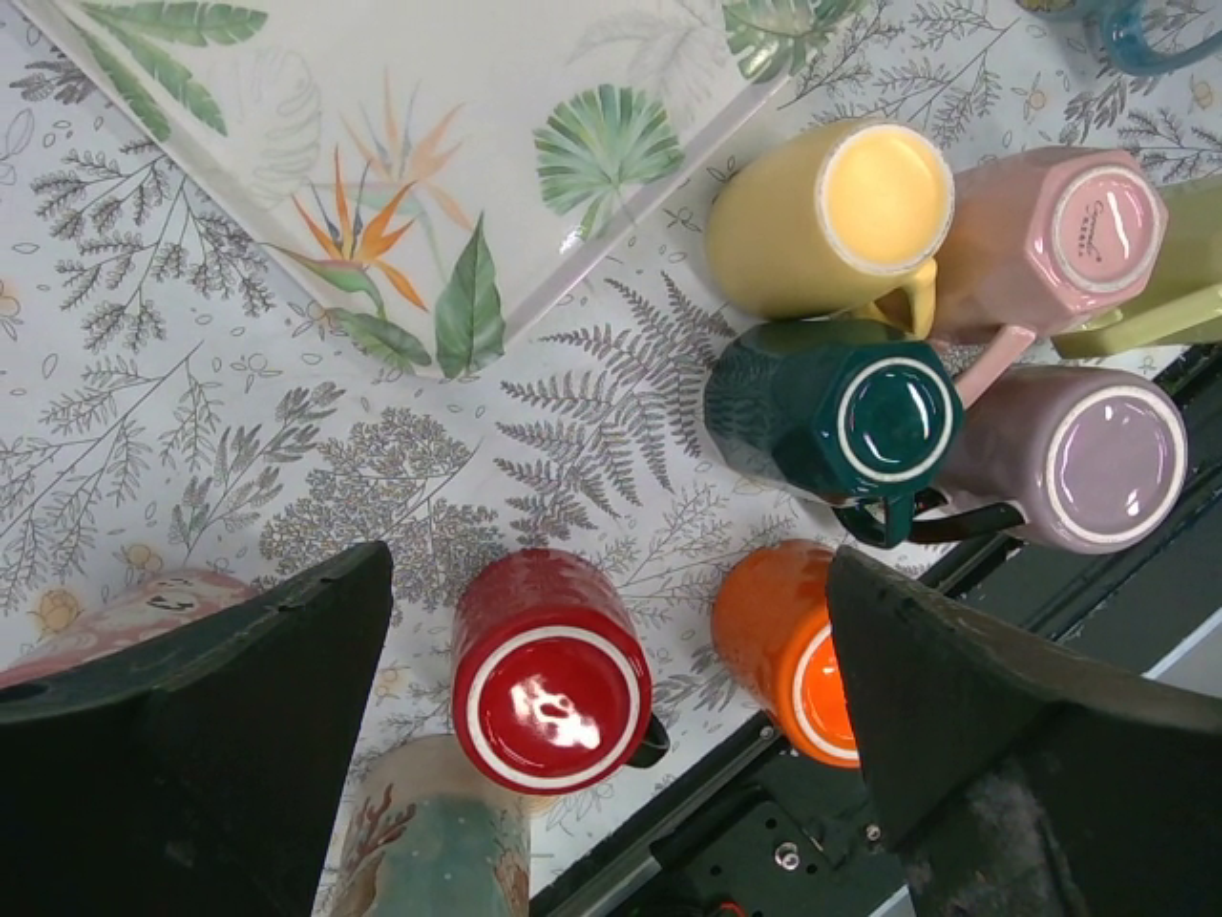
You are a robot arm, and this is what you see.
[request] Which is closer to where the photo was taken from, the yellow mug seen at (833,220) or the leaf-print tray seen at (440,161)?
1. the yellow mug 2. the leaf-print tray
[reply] 1. the yellow mug
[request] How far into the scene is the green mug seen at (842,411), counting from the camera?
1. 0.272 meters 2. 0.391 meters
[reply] 1. 0.272 meters
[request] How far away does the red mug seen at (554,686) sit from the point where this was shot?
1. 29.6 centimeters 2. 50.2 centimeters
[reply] 1. 29.6 centimeters
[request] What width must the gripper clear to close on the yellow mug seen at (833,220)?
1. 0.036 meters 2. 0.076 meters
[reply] 2. 0.076 meters
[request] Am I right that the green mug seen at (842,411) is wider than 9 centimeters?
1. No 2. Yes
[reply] 1. No
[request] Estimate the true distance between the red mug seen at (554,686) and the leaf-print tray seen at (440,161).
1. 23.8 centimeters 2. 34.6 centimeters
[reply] 1. 23.8 centimeters
